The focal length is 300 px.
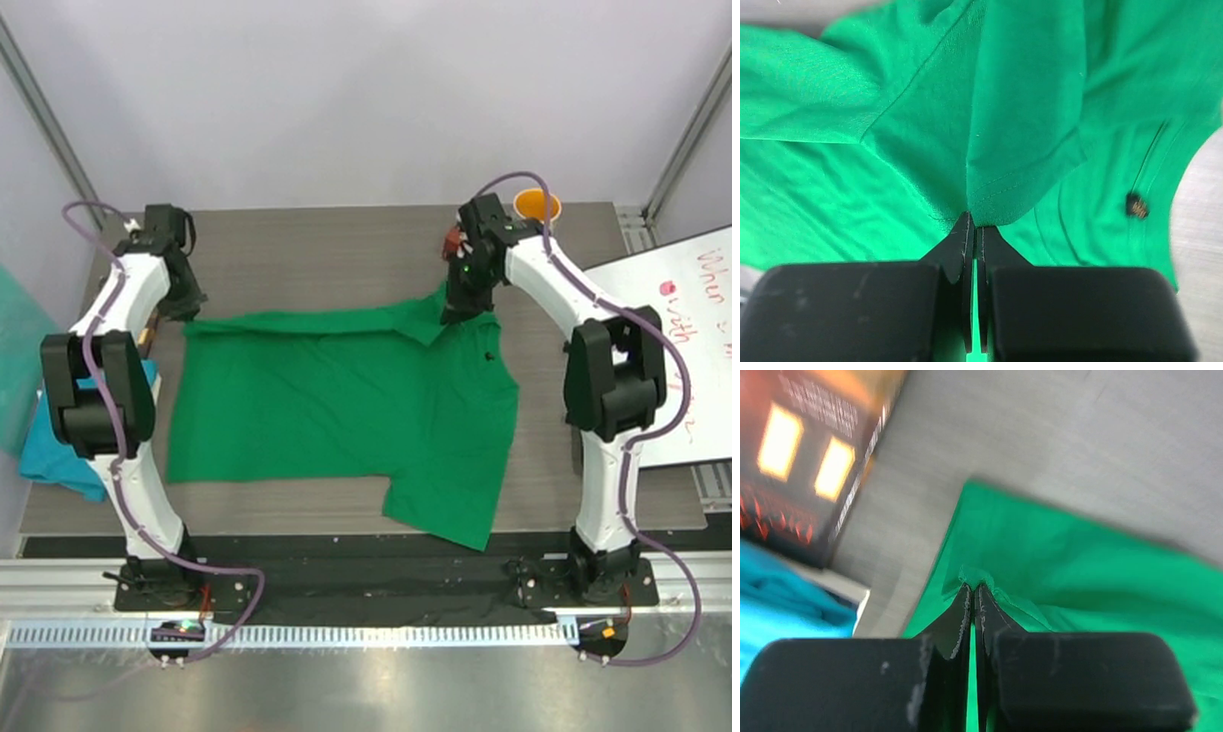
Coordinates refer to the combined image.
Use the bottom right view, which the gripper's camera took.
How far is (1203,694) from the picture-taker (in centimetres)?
26.7

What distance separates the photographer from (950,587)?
237 millimetres

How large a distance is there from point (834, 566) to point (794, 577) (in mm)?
39

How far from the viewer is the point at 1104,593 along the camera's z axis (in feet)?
0.76

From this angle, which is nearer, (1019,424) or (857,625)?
(1019,424)

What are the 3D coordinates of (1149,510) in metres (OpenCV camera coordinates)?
(0.121, -0.030, 0.213)

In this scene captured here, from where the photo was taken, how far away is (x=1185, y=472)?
202mm

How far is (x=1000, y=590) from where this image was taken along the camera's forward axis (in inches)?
9.28

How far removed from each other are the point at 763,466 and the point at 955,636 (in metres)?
0.19

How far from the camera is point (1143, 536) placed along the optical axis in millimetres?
220

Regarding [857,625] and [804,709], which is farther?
[857,625]

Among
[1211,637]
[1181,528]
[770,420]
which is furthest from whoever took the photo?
[1211,637]

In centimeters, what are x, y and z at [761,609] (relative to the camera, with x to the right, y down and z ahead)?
(-13.1, 3.4, 17.3)

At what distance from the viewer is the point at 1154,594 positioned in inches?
9.21

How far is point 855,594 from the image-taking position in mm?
222

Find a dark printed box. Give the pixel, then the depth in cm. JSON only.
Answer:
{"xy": [808, 453], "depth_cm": 18.6}

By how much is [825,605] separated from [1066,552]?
0.17 m

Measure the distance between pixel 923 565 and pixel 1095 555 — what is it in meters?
0.13
